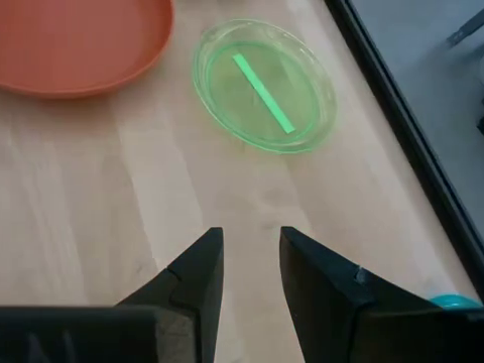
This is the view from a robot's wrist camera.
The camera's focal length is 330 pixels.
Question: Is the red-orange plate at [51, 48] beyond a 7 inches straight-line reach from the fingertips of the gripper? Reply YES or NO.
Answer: YES

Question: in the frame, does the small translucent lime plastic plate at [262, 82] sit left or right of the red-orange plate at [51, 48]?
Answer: right

